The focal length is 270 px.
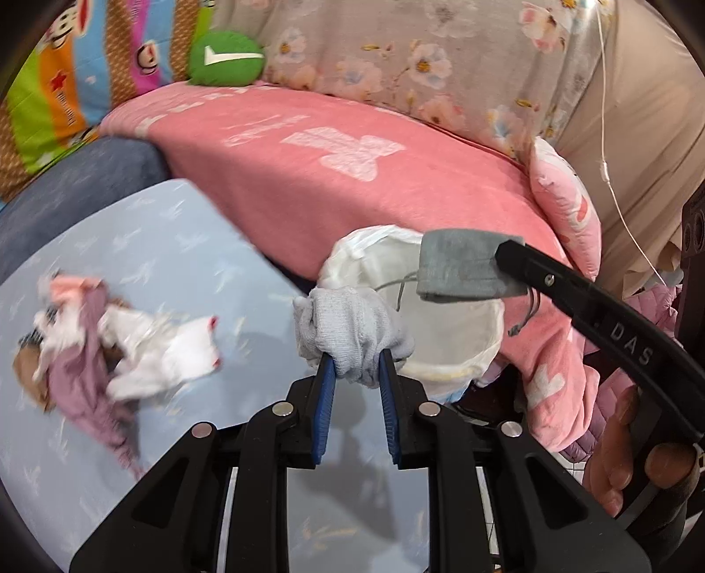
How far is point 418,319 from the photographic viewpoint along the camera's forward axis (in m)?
0.507

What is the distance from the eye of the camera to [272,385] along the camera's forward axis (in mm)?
234

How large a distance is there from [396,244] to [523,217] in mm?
380

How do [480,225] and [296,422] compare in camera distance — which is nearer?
[296,422]

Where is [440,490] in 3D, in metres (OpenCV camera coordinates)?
(0.018, 0.045, 0.046)

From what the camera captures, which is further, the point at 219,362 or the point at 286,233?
the point at 286,233

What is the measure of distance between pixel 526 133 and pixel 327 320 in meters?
1.040

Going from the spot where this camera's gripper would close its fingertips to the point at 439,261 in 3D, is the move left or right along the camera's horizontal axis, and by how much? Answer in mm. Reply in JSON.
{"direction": "right", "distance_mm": 53}

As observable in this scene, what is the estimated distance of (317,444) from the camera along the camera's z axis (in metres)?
0.068

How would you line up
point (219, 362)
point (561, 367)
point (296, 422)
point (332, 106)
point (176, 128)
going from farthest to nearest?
point (332, 106)
point (176, 128)
point (561, 367)
point (219, 362)
point (296, 422)

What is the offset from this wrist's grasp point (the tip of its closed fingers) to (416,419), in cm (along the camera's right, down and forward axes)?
(1.8, 0.4, -5.7)

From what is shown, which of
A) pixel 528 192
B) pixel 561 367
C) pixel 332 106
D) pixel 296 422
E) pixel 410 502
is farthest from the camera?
pixel 332 106

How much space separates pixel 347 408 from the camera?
23.8cm

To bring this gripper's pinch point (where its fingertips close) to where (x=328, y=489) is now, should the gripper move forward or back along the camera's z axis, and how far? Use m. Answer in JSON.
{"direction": "forward", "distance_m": 0.053}

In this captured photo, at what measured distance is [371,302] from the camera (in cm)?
13.0

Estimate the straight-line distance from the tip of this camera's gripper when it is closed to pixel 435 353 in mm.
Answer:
379

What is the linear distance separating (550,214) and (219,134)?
86.2cm

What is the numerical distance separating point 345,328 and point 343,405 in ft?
0.503

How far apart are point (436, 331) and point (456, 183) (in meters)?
0.333

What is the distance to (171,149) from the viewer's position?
0.492 m

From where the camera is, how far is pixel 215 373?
22.4 cm

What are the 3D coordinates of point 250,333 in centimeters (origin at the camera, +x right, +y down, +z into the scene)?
(-11.1, 4.6, 26.2)

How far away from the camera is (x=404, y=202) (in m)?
0.438

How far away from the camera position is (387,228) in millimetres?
397

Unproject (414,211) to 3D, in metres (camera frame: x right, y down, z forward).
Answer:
(0.092, -0.128, 0.429)

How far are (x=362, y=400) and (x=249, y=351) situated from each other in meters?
0.121
